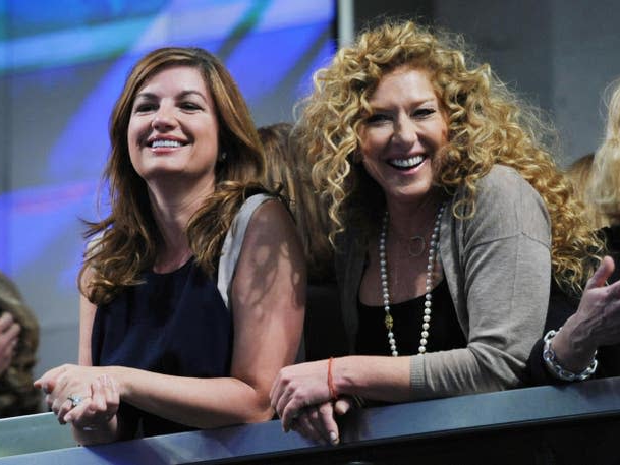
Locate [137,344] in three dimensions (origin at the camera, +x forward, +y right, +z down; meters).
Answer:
(5.26, -0.37, 0.24)

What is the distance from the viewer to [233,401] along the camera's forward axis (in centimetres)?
484

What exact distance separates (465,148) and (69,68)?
596cm

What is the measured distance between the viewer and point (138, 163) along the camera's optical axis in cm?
554

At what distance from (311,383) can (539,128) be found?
1.31 meters

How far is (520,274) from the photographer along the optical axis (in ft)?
15.1

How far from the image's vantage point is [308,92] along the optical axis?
5.69 metres

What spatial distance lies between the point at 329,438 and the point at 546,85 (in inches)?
160

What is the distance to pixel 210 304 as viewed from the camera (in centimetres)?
513

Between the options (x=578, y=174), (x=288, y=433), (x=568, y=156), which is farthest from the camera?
(x=568, y=156)

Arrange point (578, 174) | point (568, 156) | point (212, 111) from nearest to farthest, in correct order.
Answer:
point (212, 111), point (578, 174), point (568, 156)

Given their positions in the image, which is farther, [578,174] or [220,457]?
[578,174]

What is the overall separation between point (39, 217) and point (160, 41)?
36.0 inches

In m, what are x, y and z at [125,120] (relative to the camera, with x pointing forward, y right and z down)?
(5.66, -0.42, -0.26)

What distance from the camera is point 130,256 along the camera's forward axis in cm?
562

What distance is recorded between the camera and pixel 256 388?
4.96 m

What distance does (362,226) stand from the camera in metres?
5.36

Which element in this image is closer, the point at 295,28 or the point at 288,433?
the point at 288,433

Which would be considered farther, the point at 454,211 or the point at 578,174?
the point at 578,174

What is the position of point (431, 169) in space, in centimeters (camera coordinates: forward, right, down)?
(507, 25, -13)

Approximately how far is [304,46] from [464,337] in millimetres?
5536

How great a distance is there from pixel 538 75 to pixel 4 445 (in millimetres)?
3325

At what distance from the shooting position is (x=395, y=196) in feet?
16.9
